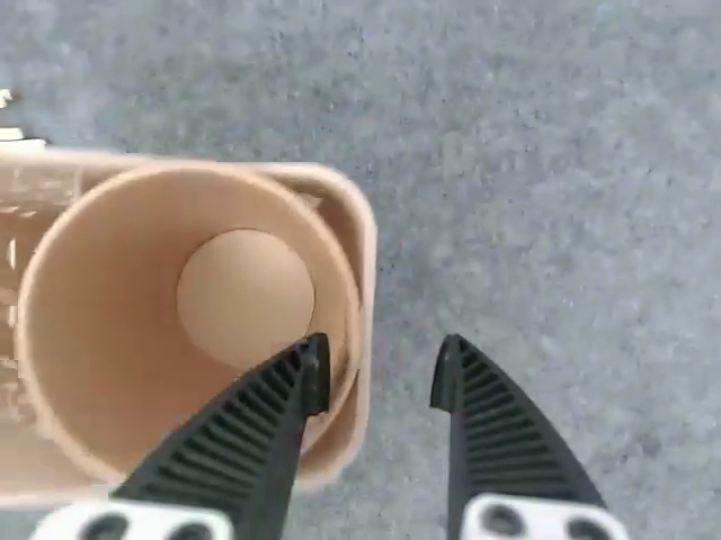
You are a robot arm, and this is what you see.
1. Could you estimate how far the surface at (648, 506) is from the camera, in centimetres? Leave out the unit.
31.5
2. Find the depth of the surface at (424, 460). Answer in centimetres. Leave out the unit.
29.0
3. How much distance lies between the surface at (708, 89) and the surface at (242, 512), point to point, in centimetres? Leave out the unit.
36.0
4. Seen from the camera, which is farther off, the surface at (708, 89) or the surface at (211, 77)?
surface at (708, 89)
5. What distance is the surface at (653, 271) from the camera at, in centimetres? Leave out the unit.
31.0
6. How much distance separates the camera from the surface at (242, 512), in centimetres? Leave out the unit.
8.1
